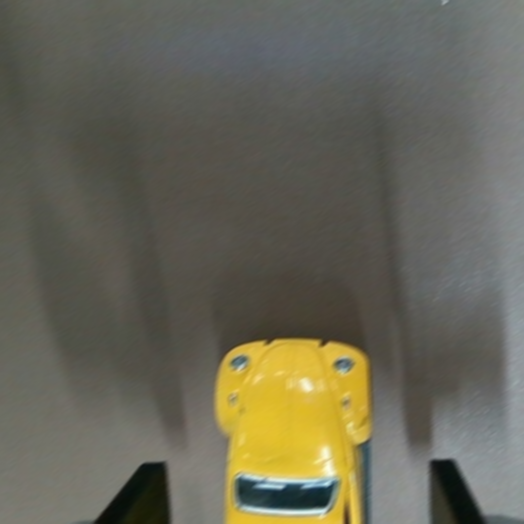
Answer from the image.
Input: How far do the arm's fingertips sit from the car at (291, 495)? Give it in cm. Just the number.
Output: 3.8
